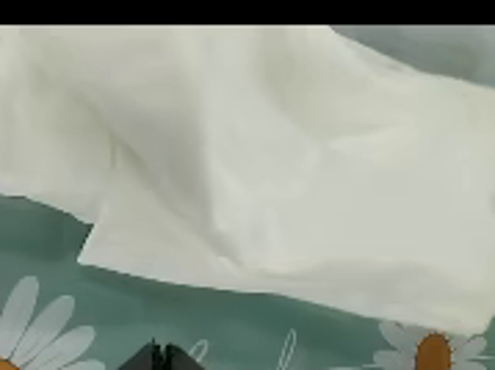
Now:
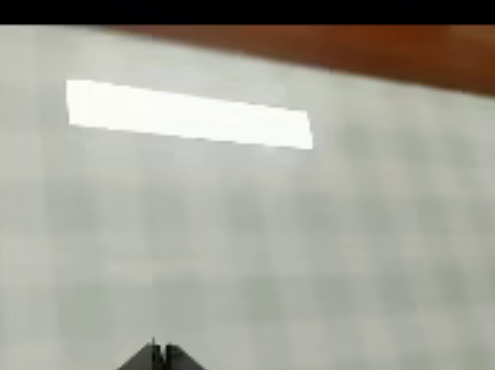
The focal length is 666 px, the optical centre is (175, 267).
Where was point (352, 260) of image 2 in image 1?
out of view
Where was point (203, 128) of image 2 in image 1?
out of view
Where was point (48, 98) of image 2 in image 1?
out of view
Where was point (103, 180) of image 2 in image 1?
out of view
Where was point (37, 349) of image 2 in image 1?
out of view
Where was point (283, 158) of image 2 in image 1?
out of view
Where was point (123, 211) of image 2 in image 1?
out of view
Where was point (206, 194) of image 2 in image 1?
out of view
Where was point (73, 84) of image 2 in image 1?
out of view
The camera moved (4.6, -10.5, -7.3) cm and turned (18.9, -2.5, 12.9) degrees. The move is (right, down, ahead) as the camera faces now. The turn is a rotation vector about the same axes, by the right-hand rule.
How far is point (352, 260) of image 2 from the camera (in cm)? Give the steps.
In image 1: out of view, so can't triangulate
Estimated depth: about 60.5 cm
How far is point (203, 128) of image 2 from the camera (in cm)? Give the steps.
In image 1: out of view, so can't triangulate
Estimated depth: about 58.0 cm
